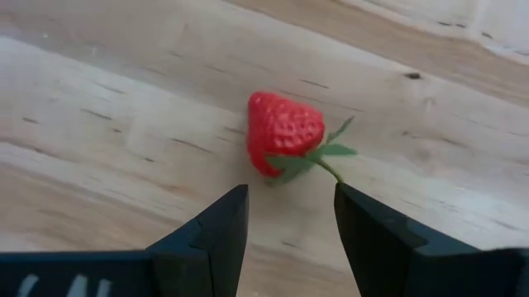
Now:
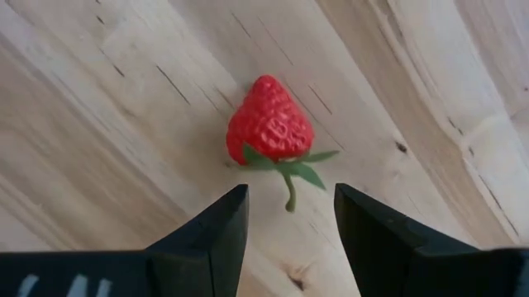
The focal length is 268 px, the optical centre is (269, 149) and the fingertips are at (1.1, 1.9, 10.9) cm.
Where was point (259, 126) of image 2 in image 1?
[269, 136]
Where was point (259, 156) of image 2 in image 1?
[286, 160]
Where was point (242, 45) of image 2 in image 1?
[225, 83]
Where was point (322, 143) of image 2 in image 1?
[335, 117]
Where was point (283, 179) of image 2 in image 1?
[320, 166]
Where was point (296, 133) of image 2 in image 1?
[303, 123]
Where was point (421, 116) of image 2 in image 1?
[412, 38]
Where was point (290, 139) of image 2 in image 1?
[301, 131]
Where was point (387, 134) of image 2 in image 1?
[390, 73]
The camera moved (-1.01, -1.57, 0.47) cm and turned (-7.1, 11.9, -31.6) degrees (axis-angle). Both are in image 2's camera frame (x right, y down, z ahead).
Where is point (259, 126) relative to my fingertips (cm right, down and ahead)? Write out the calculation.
In image 1: (269, 136)
Lens distortion: small
With the camera's turn undone = (269, 136) rotated by (7.1, -11.9, 31.6) degrees = (231, 90)
Parallax in y = 90 - 126 = -36 px
Pixels from centre = 90 - 149 = -59 px
Depth = (focal length × move down - pixels from centre × move ahead) / parallax = (268 × (-1.57) - (-59) × 0.47) / (-36) = (-420.76 - (-27.73)) / (-36) = -393.03 / (-36) = 10.9 cm
Right of the camera = (x - centre x) × depth / focal length = (259 - 269) × 10.9 / 268 = -0.4 cm
Down from the camera = (y - centre y) × depth / focal length = (126 - 149) × 10.9 / 268 = -0.9 cm
From the fingertips = (right, down, depth) - fingertips = (-0.4, -0.9, 10.9) - (1.1, 1.9, 10.9) = (-1.5, -2.8, 0.0) cm
Between the fingers? no
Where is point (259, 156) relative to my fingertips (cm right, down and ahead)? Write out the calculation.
In image 1: (286, 160)
Lens distortion: small
With the camera's turn undone = (286, 160) rotated by (7.1, -11.9, 31.6) degrees = (233, 120)
Parallax in y = 120 - 156 = -36 px
Pixels from centre = 120 - 149 = -29 px
Depth = (focal length × move down - pixels from centre × move ahead) / parallax = (268 × (-1.57) - (-29) × 0.47) / (-36) = (-420.76 - (-13.63)) / (-36) = -407.13 / (-36) = 11.3 cm
Right of the camera = (x - centre x) × depth / focal length = (259 - 269) × 11.3 / 268 = -0.4 cm
Down from the camera = (y - centre y) × depth / focal length = (156 - 149) × 11.3 / 268 = 0.3 cm
From the fingertips = (right, down, depth) - fingertips = (-0.4, 0.3, 11.3) - (1.1, 1.9, 10.9) = (-1.5, -1.6, 0.4) cm
Between the fingers? maybe
